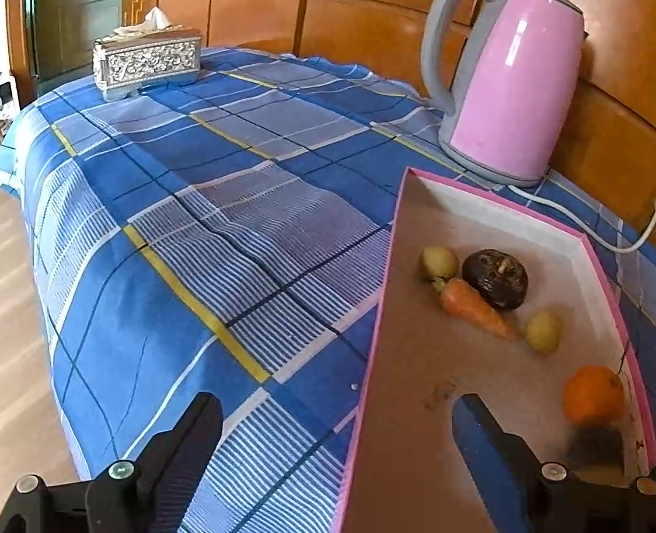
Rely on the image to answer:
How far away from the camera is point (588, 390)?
150 mm

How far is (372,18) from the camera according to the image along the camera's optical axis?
0.554 m

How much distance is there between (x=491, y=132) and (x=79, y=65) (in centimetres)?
404.5

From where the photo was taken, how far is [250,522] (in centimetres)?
12.8

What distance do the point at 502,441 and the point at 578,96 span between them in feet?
1.773

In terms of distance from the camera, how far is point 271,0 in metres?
0.656

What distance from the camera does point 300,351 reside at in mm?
178

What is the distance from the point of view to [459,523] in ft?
0.396

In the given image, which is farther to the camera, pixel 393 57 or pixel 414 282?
pixel 393 57

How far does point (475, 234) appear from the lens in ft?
0.914

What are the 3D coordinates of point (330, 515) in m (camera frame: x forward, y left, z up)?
(0.128, -0.001, -0.106)

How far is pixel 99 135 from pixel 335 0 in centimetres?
52.5

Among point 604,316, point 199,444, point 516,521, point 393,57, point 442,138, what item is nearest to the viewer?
point 516,521

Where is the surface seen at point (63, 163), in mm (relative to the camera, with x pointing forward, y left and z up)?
(294, 280, 117)

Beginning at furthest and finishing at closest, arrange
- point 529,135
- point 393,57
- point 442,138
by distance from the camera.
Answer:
point 393,57
point 442,138
point 529,135

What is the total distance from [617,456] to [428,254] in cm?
18.4

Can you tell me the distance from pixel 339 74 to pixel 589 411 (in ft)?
2.108

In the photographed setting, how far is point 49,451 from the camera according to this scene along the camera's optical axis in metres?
0.493

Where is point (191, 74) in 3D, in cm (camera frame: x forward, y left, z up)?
(48.9, 21.9, 31.3)

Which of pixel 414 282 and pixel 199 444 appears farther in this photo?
pixel 414 282

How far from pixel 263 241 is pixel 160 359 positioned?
100 millimetres

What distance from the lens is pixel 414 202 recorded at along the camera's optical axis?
291 mm

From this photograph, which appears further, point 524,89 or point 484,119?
point 484,119
